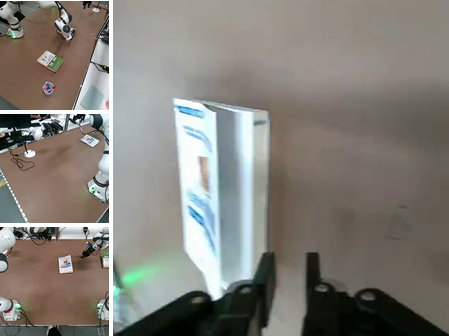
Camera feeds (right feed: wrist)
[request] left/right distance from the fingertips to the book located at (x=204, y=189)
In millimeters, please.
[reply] Left by 117mm
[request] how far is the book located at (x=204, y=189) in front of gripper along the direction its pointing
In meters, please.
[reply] 0.177m
